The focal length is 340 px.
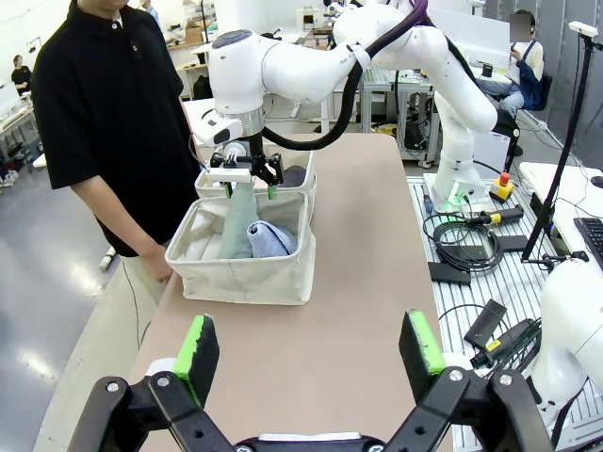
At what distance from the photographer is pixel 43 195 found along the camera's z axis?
2.953 metres

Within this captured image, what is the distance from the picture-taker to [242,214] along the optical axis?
696 mm

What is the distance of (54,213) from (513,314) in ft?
11.524

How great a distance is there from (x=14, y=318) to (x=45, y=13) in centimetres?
406.6

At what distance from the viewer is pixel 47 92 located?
0.505m

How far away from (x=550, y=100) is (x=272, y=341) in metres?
4.286

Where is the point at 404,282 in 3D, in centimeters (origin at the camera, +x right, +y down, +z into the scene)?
(22.5, 11.2, 70.8)

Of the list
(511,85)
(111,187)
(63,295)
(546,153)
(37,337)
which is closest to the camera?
(111,187)

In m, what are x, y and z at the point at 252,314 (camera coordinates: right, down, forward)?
(-0.097, 0.171, 0.676)

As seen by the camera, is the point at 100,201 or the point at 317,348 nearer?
the point at 317,348

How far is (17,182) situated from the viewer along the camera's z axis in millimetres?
3343

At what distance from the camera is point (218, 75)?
1.656ft

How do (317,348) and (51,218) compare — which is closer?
(317,348)

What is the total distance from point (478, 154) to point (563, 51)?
2.112 metres

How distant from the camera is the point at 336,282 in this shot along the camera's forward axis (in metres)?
0.724

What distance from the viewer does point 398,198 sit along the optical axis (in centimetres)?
93.2

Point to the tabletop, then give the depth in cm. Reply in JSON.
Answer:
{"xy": [320, 321], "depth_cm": 65.3}

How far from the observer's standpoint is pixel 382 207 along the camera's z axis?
35.59 inches
